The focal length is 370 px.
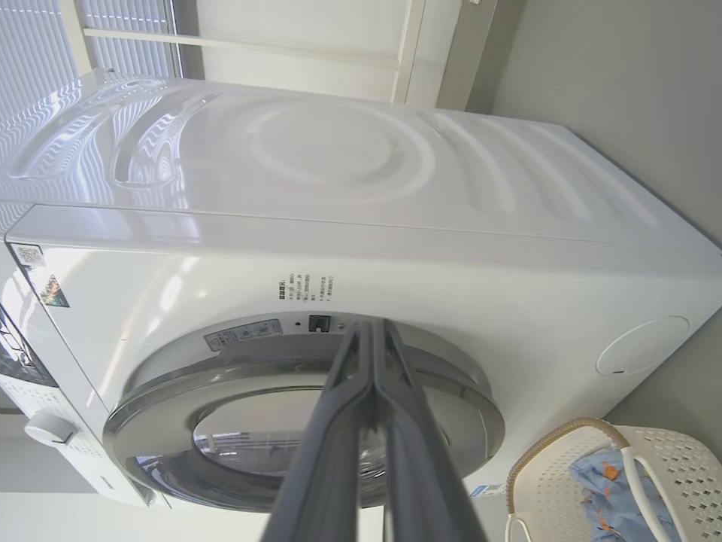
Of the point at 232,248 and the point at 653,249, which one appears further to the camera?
the point at 653,249

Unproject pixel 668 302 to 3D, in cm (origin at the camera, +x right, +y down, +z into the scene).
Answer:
(30.1, 3.1, 35.6)

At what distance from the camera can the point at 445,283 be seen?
1.034ft

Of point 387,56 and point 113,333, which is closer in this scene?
point 113,333

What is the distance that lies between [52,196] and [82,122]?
5.11 inches

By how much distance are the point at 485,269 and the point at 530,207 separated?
4.32 inches

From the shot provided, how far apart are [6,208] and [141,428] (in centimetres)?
23.1

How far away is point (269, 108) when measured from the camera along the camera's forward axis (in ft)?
1.475

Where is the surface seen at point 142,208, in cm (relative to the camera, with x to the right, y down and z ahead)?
(-17.4, -4.9, 29.3)

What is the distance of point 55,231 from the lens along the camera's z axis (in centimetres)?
26.7

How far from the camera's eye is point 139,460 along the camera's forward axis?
0.411 meters

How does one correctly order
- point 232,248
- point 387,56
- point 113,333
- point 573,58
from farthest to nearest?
point 387,56, point 573,58, point 113,333, point 232,248

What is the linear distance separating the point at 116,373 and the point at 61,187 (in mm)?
191

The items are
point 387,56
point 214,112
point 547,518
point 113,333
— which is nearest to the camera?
point 113,333

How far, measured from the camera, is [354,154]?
399 mm

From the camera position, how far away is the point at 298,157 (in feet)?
1.236

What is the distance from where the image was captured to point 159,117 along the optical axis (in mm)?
397

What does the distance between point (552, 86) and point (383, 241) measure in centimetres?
69.6

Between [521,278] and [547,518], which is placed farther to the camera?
[547,518]

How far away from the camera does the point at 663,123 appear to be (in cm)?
50.4

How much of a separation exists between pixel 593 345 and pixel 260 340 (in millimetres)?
349

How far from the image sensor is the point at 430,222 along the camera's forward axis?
32.7 centimetres

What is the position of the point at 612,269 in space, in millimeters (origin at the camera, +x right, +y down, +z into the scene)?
(218, -1, 319)
